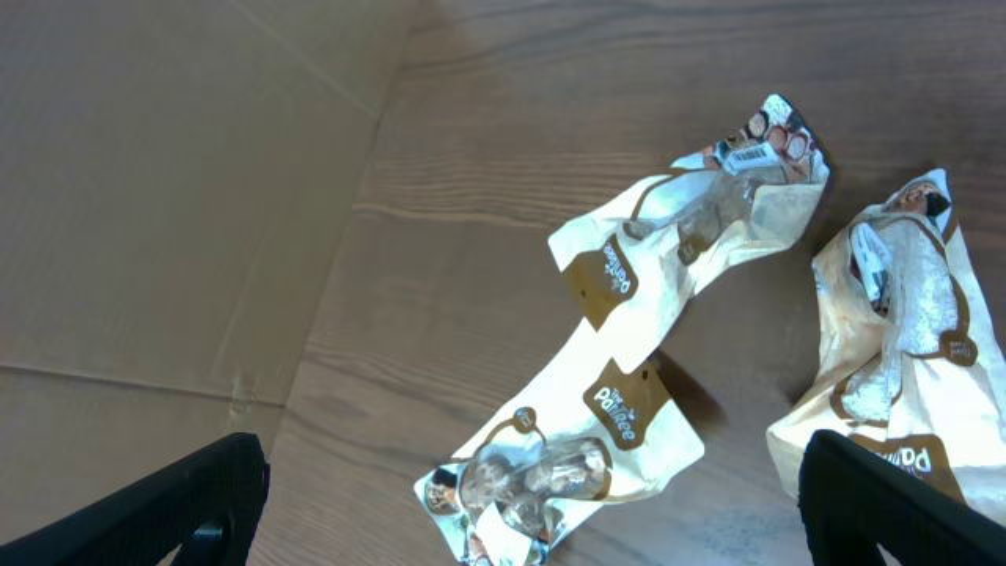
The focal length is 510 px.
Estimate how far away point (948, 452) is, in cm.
30.2
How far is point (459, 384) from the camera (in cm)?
49.4
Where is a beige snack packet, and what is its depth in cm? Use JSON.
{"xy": [714, 214], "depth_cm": 38.9}
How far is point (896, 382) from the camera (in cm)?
30.0
